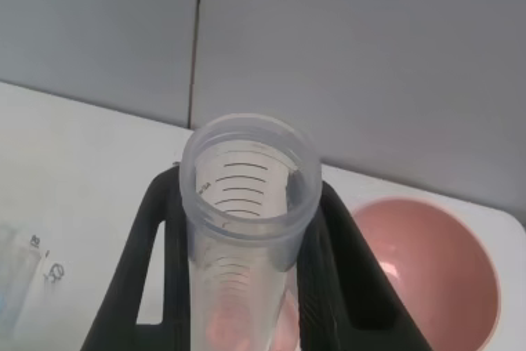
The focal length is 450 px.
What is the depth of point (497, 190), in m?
0.46
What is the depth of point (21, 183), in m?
0.46
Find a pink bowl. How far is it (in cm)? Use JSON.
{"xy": [428, 250], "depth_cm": 42.6}
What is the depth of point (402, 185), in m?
0.49
